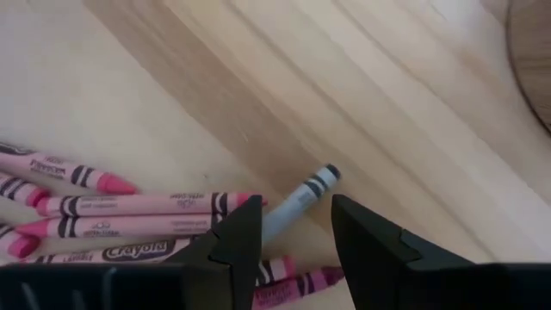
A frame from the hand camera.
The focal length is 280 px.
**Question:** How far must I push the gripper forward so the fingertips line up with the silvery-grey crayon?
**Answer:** About 0.4 inches along the axis.

